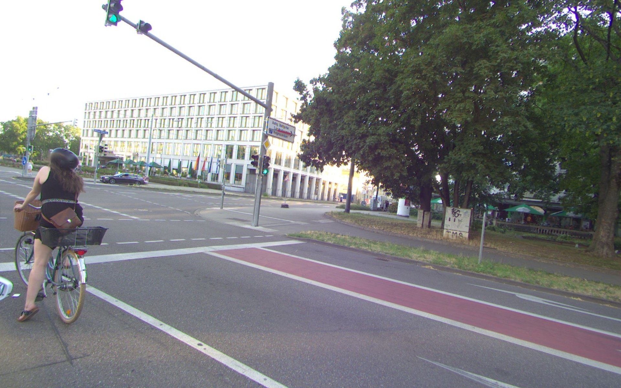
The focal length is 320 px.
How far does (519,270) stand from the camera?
413 inches

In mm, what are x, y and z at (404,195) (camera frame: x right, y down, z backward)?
(6750, -521, -23365)

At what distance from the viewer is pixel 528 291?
26.3 feet

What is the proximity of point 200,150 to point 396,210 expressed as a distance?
180ft

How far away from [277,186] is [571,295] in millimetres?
68835

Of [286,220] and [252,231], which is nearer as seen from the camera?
[252,231]

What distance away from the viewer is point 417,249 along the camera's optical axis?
1256 centimetres

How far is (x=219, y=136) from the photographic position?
2970 inches

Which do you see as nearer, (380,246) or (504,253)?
(380,246)

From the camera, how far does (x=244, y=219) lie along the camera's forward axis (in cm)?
1711

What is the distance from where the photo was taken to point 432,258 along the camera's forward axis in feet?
34.9

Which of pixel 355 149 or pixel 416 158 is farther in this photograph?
pixel 416 158

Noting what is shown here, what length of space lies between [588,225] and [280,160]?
55.8 m

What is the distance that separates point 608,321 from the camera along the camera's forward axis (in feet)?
20.1

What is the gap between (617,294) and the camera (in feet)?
27.7

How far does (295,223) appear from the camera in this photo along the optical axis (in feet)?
56.5

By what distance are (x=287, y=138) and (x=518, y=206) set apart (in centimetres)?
3390

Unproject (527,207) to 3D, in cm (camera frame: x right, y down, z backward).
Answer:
(2495, 50, -3696)

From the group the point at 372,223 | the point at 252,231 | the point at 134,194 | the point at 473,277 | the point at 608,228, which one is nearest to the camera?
the point at 473,277

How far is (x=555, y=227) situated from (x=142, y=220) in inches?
1912

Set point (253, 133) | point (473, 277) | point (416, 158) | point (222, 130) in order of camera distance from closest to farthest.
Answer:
point (473, 277), point (416, 158), point (253, 133), point (222, 130)

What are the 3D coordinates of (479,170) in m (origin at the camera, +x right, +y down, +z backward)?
(6.41, -1.17, -12.21)

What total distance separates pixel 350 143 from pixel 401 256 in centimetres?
749
